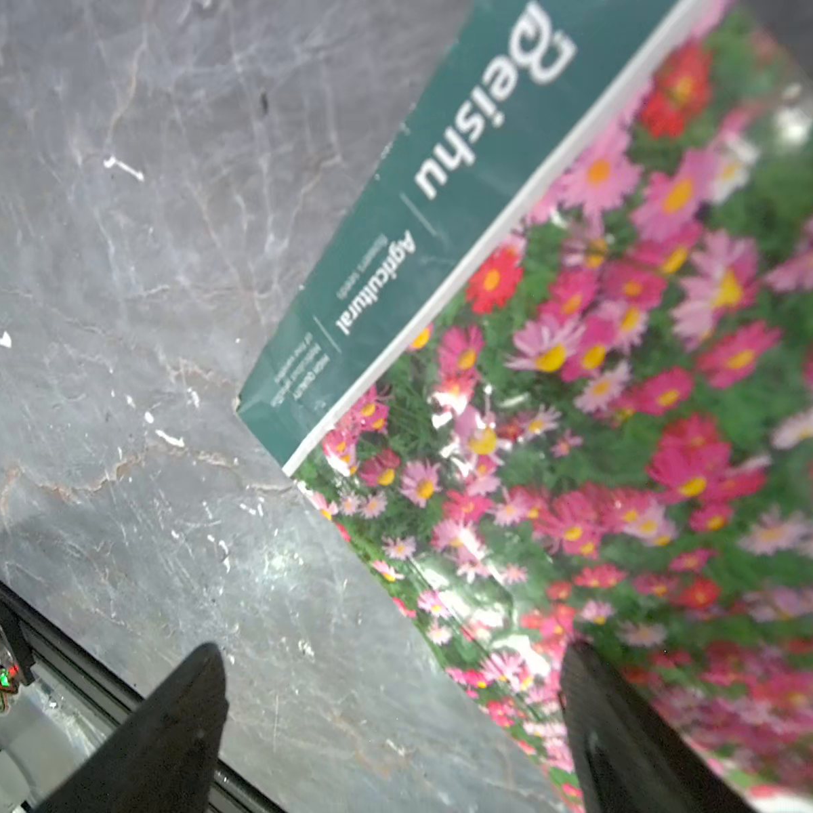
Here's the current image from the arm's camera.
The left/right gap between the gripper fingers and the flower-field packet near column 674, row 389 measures 40 mm right.
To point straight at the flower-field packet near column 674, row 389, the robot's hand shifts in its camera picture up.
